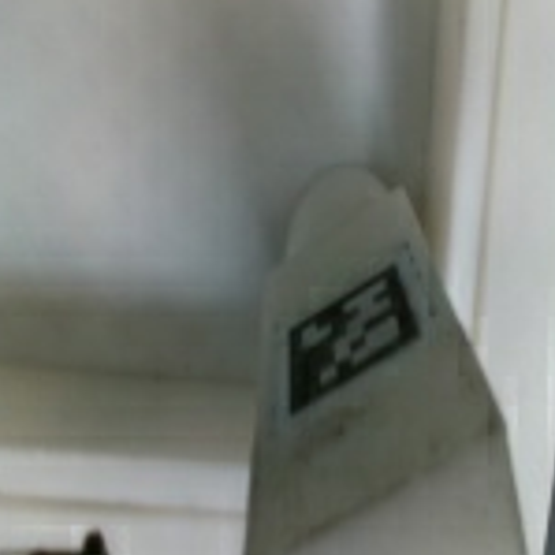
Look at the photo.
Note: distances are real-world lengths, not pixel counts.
Tell me the distance between point x=195, y=292 and point x=13, y=180.
Answer:
45mm
Tell me the distance between point x=445, y=61 and point x=128, y=113.
Answer:
75mm
Tell me the distance between point x=340, y=307 and point x=162, y=50.
Answer:
65mm
Point x=445, y=426 — depth?
Answer:
66mm
how far away is point x=13, y=180 from the camera in this shot
Answer:
146mm
In terms of distance to the camera, which is greater: point x=195, y=292 or point x=445, y=61?
Answer:
point x=195, y=292
